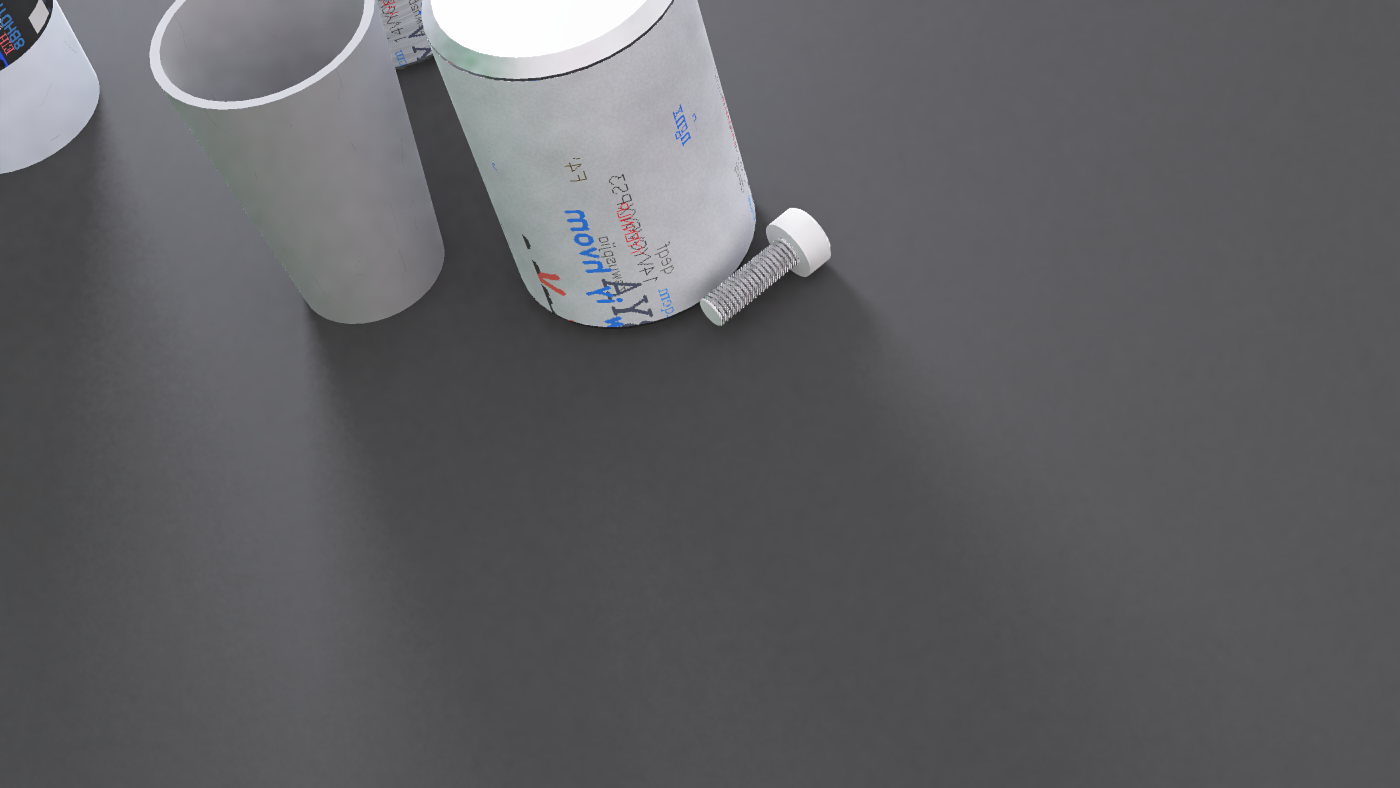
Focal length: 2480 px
### Tell me the distance between the camera and the cup near (309, 143).
69.2 cm.

### At what distance from the camera does the can near (600, 149) appear?
67.4 cm.

### Between the bolt near (782, 254) and the cup near (309, 143), what's the distance?
14.0 cm.

### please estimate depth for the bolt near (782, 254)
72.3 cm.

### How far back from the lens is pixel (407, 95)?
82.2 cm.

### Measure the straight-line distance from the can near (600, 149) to pixel (1258, 564).
20.7 cm.

### Say whether pixel (758, 525) is located less than 40 cm from the camera that shot this. Write 1 for yes and 0 for no.
0

